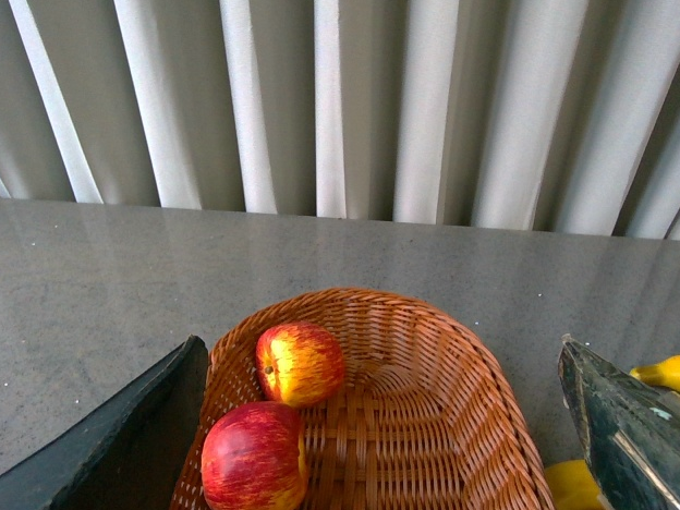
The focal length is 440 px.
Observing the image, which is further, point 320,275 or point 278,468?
point 320,275

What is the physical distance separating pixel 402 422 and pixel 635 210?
0.557 m

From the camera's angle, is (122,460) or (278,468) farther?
(278,468)

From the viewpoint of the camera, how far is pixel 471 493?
29.2 cm

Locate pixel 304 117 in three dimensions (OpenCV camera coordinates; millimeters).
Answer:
(-54, -209, 663)

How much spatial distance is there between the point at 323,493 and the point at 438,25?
1.707ft

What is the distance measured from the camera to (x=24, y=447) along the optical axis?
1.153ft

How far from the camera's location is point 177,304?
0.519m

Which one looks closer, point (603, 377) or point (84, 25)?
point (603, 377)

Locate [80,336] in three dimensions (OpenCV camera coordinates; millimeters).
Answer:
(-286, 89, 472)

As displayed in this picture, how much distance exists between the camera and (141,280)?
1.847ft

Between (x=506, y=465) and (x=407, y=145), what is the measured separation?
1.542ft

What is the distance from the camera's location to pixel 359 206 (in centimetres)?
69.8

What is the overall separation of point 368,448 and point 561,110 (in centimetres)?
50.3

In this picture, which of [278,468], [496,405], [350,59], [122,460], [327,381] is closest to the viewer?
[122,460]

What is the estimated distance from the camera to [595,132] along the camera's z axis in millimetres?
605

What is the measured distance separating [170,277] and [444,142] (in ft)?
1.370

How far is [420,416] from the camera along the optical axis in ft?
1.166

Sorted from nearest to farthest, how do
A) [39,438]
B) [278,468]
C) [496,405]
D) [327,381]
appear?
[278,468]
[496,405]
[327,381]
[39,438]

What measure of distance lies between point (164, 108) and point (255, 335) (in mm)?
428

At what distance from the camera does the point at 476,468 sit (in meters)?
0.298

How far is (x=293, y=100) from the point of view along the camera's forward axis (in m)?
0.642

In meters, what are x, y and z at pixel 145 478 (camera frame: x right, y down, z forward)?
(-0.034, 0.039, 0.074)
